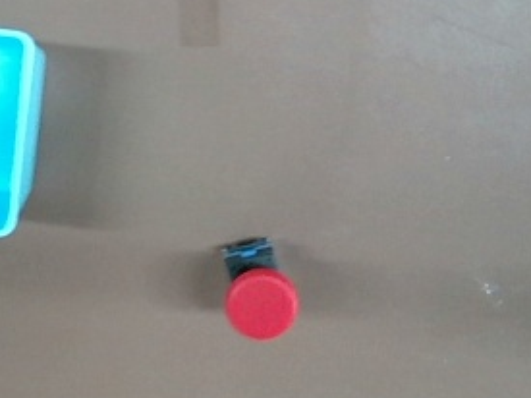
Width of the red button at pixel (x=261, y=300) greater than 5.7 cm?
no
